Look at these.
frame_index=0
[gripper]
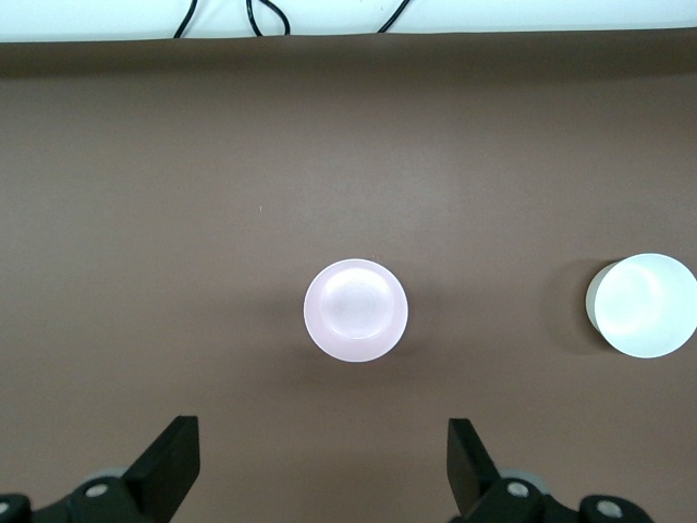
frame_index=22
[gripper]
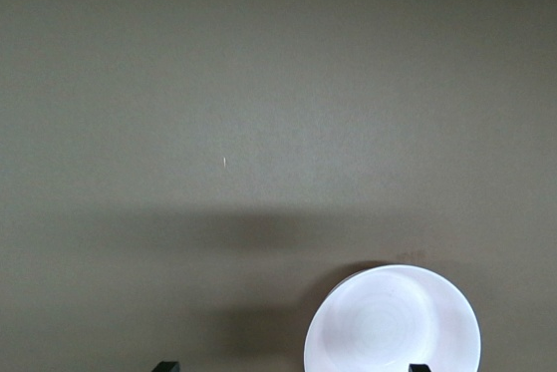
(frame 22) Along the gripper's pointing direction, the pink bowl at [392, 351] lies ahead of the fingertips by 5.2 inches.
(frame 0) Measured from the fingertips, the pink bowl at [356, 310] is 14.3 inches away.
